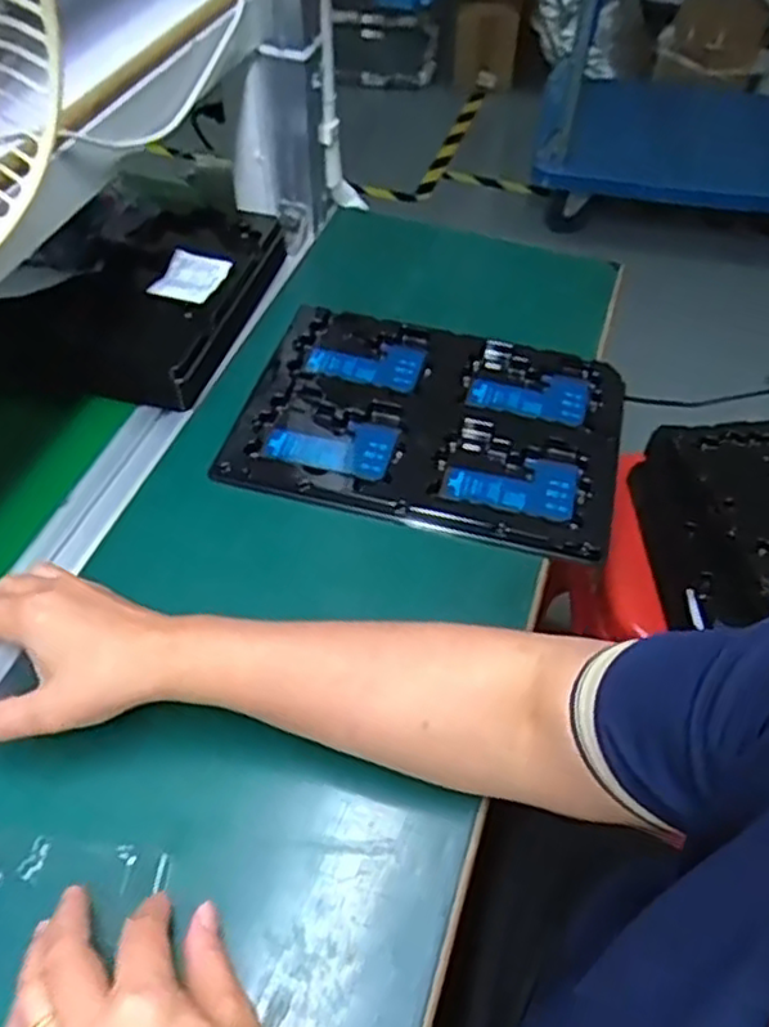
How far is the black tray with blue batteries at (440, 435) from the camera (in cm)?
64.8
